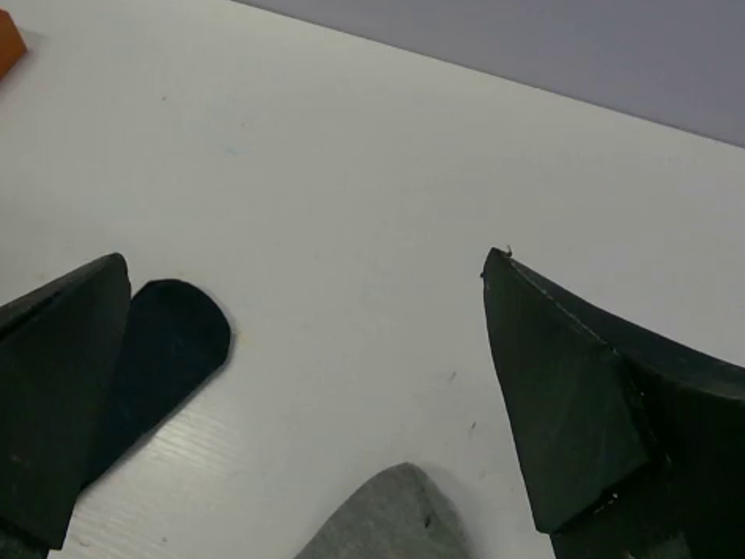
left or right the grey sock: Right.
